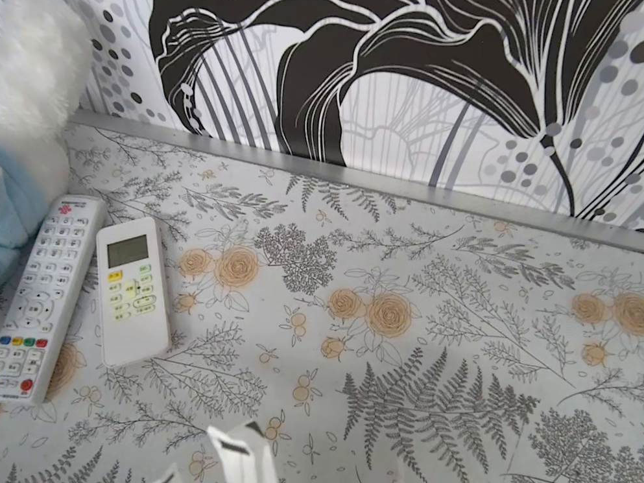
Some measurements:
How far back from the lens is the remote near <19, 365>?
Around 350 mm.

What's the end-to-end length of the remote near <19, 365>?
Around 178 mm.

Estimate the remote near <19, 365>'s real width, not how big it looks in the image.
Around 52 mm.

